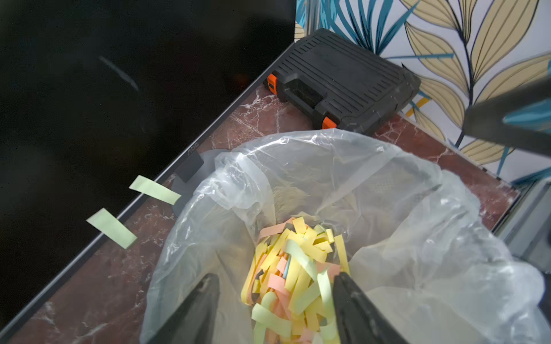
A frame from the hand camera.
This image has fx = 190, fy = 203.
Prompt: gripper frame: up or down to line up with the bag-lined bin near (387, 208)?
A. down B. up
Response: A

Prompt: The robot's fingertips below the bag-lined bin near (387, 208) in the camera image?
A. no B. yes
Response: B

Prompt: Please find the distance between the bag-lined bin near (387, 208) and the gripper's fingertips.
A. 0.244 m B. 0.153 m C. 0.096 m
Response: B

